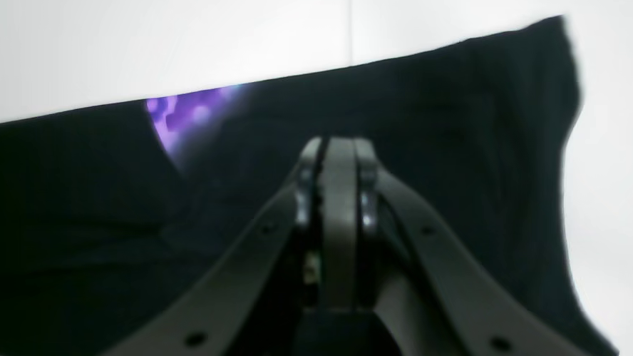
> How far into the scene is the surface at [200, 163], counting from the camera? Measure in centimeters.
It's about 26.5 centimeters away.
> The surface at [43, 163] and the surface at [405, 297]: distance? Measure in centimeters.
I get 30.4 centimeters.
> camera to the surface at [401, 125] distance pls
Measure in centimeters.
Looks like 22.5 centimeters.
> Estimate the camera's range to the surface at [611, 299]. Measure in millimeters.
Close to 183 millimeters.
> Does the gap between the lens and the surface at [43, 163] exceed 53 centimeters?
no
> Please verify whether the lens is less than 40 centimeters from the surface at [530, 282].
yes
